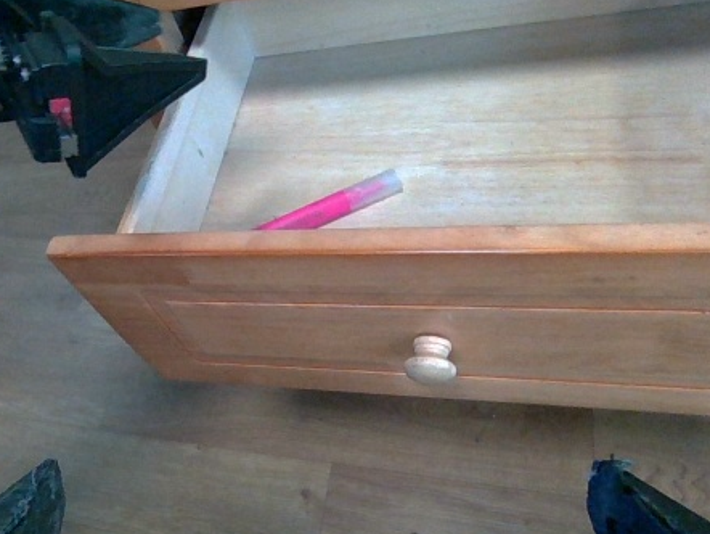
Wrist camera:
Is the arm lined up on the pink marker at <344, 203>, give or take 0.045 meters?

nope

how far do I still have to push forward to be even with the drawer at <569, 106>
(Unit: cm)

35 centimeters more.

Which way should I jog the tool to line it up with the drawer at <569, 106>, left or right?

Right.

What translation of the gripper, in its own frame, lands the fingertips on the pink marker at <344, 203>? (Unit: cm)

It's 4 centimeters right, 6 centimeters down and 32 centimeters forward.

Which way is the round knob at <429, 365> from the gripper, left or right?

Right for the round knob at <429, 365>.

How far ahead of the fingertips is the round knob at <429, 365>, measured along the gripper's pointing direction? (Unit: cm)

It's 17 centimeters.

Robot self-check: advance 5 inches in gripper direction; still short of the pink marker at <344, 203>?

yep

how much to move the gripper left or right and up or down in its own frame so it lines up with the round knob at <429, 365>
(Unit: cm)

To center the round knob at <429, 365> on the tool axis, the gripper moves 7 centimeters right and 9 centimeters down.

